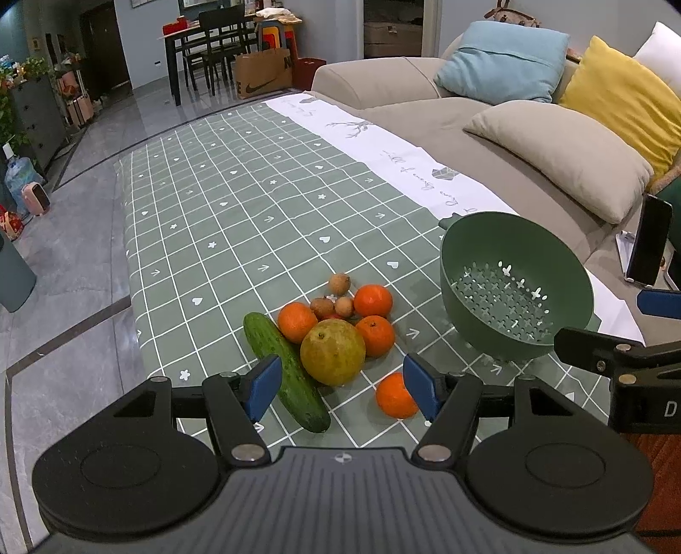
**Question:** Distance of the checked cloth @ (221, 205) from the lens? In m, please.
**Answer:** approximately 0.52 metres

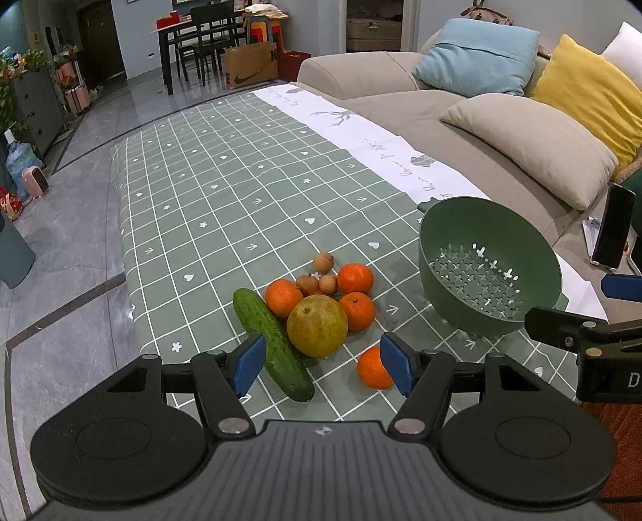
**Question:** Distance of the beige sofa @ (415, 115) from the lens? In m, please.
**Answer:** approximately 0.72 metres

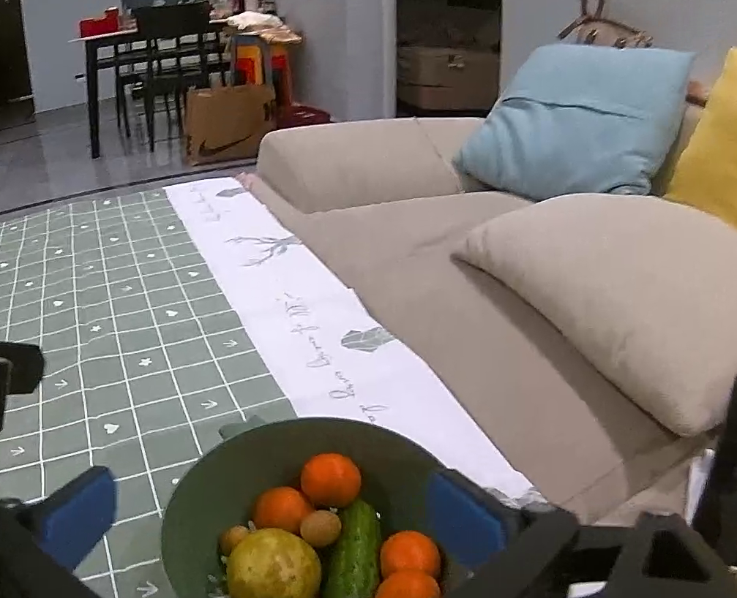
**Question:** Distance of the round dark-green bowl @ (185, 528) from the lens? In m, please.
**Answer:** approximately 0.32 metres

